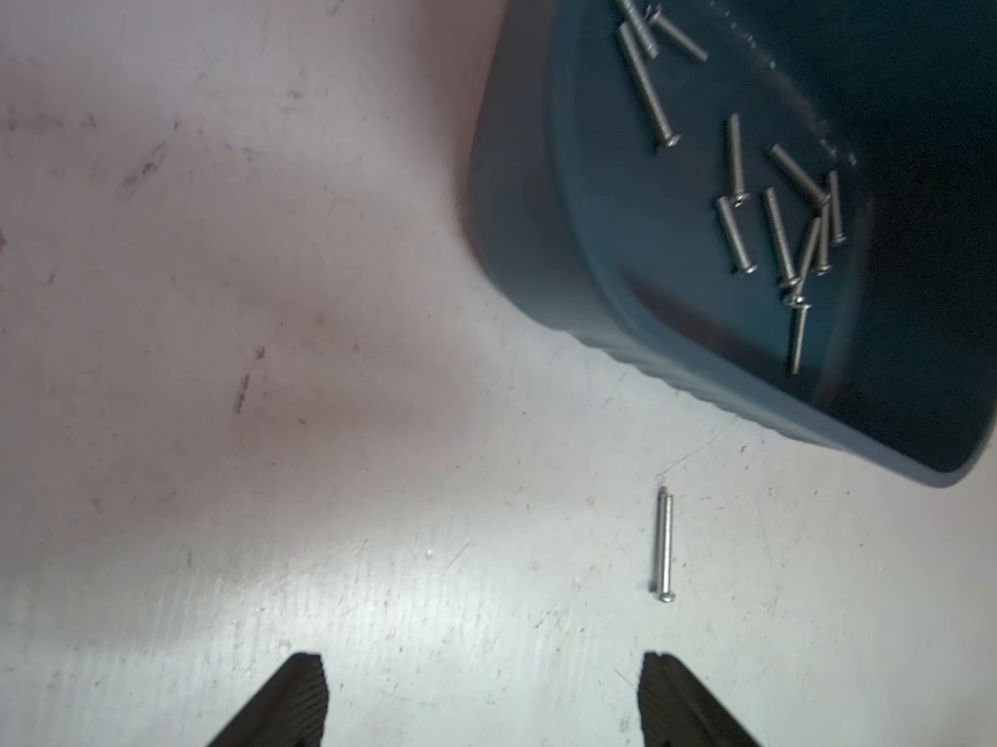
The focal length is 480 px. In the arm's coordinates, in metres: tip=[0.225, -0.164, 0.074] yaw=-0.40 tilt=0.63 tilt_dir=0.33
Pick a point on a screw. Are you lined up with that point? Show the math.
Screw: pixel (670, 137)
Going straight down, the gripper lands at: (383, 571)
Offset right in the picture ≈ 0.109 m
Offset up in the picture ≈ 0.140 m
Picture right, in the arm's axes = (cos(yaw), sin(yaw)) = (cos(-0.40), sin(-0.40)) = (0.921, -0.389)
Picture up, in the arm's axes = (-sin(yaw), cos(yaw)) = (0.389, 0.921)
Move = offset right × picture right + offset up × picture up = 0.109 × (0.921, -0.389) + 0.140 × (0.389, 0.921) = (0.155, 0.087) m
Target = tip + move = (0.225, -0.164) + (0.155, 0.087) = (0.380, -0.077) m
Length of the move = √(0.155² + 0.087²) = 0.178 m
Lined up (within 0.02 m)? 0.178 ≥ 0.02, so no
